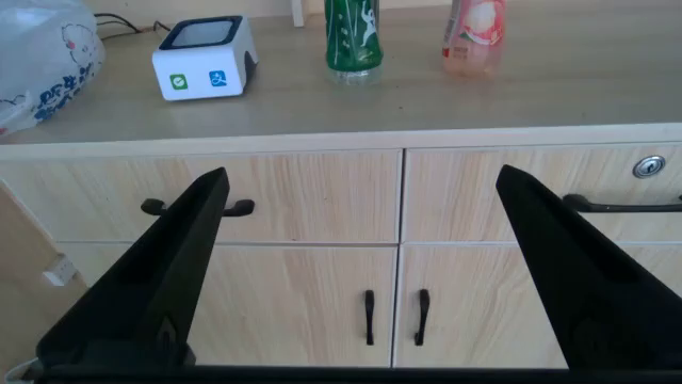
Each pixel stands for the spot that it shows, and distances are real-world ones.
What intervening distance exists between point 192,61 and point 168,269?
364 mm

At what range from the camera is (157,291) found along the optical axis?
0.243 ft

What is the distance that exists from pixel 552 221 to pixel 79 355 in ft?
0.363

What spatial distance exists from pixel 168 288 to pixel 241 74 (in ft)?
1.200

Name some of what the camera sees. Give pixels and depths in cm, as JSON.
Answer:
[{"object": "pink-labelled bottle", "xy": [475, 36], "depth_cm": 38.8}, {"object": "green-labelled bottle", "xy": [353, 36], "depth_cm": 37.8}]

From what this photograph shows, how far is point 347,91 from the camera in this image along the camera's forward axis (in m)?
0.404

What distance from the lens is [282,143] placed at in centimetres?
35.6

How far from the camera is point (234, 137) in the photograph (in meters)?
0.353

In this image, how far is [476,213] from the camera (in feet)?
1.294

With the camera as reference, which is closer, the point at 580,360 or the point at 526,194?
the point at 580,360

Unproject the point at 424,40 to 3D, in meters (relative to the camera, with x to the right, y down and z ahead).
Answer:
(0.128, -0.228, 0.523)

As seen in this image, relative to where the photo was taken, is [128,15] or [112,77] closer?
[112,77]

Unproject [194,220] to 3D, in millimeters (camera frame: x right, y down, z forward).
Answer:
(-40, 8, 96)

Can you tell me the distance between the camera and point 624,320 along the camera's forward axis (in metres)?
0.069

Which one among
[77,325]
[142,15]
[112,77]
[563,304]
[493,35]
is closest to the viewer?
[77,325]

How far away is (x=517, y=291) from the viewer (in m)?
0.474

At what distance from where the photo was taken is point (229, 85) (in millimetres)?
396
